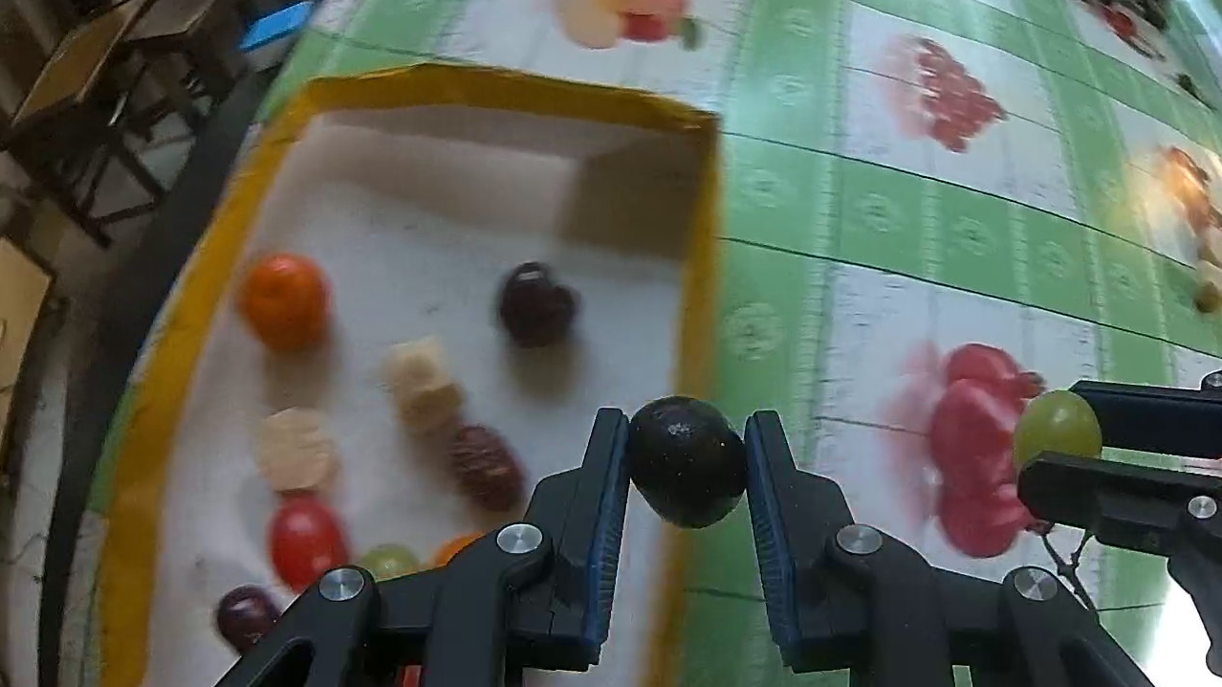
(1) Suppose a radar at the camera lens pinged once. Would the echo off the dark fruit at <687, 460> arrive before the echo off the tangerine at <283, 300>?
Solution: yes
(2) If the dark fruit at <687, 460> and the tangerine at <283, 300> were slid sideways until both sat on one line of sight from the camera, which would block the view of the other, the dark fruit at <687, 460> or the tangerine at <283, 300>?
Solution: the dark fruit
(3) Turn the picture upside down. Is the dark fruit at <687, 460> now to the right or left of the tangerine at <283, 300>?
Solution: left
